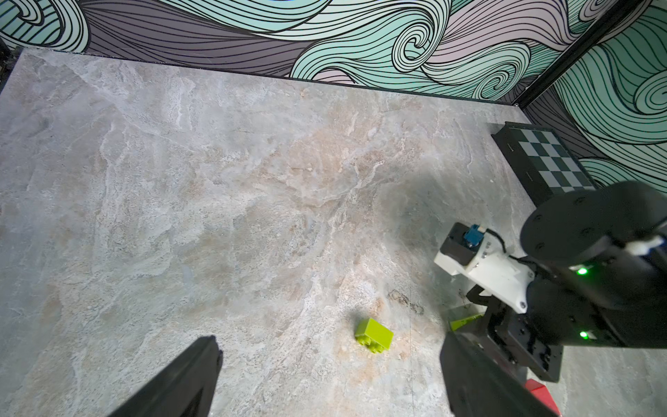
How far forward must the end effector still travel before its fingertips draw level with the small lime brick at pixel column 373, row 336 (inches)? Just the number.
4.5
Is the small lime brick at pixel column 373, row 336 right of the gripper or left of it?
right
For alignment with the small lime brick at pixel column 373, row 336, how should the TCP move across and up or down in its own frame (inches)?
2.0 to the right; 5.8 down
